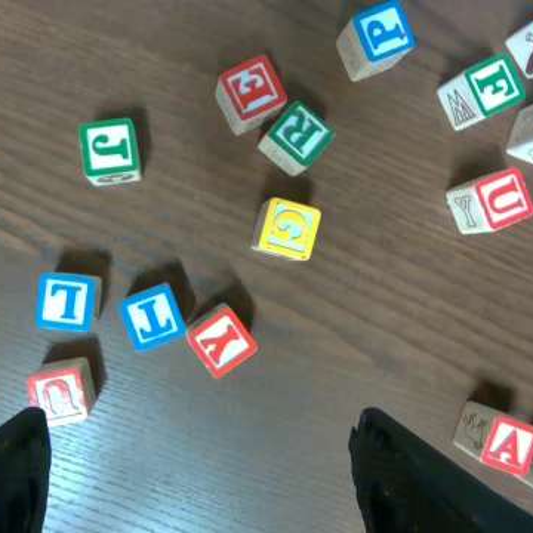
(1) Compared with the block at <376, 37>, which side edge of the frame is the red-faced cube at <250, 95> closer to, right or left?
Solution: left
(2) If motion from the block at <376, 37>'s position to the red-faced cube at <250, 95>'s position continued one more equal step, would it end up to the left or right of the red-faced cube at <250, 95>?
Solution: left
